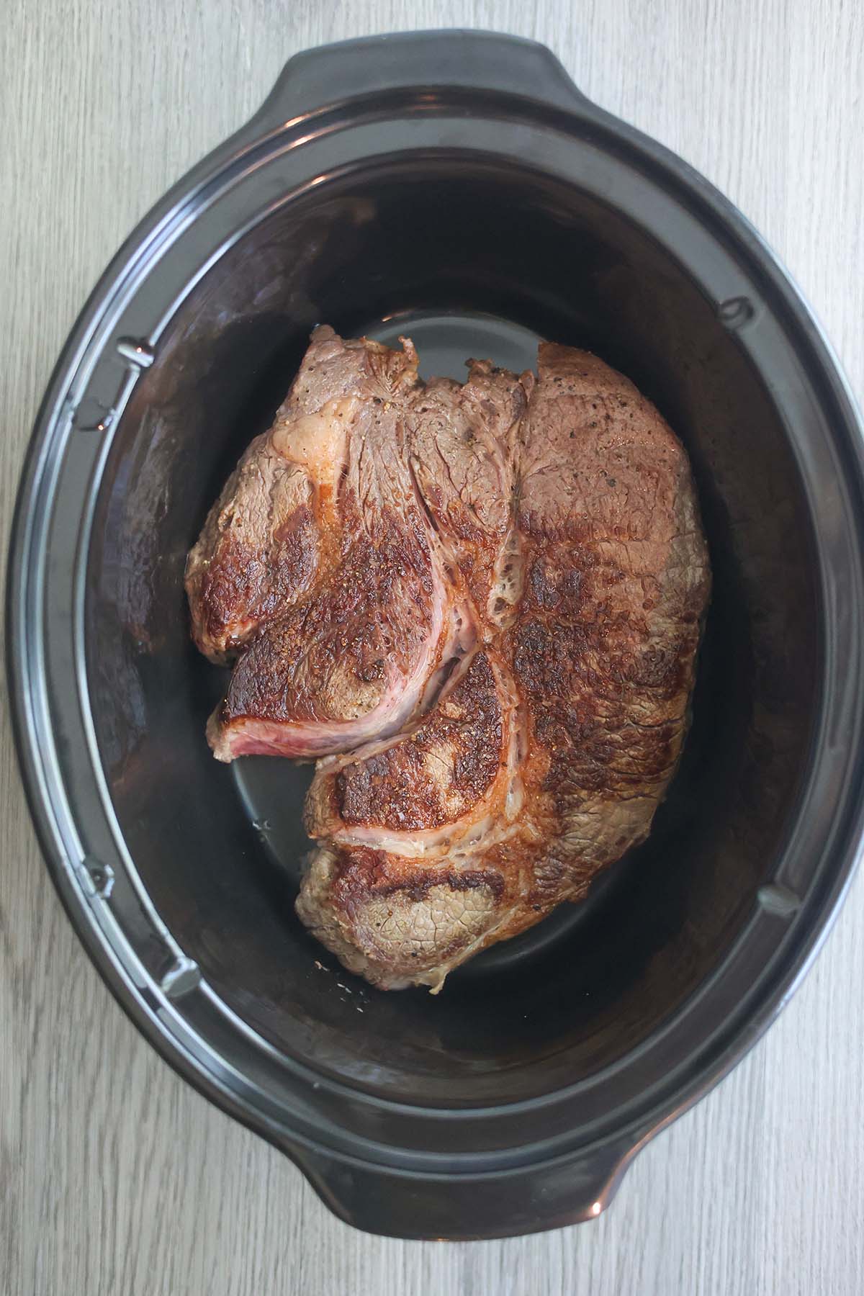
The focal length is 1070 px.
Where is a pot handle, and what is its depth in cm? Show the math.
Pixel: (417, 71)
Opposite edges: (275, 84), (560, 64)
Apparent size = √((560 − 275)² + (84 − 64)²) = 286 px
Real size ≈ 8.7 cm
Distance from the camera = focal length × real size ÷ apparent size = 1070 × 8.7 ÷ 286 = 32.5 cm
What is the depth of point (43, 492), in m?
0.333
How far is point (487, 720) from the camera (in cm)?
36.4
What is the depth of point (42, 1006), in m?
0.419
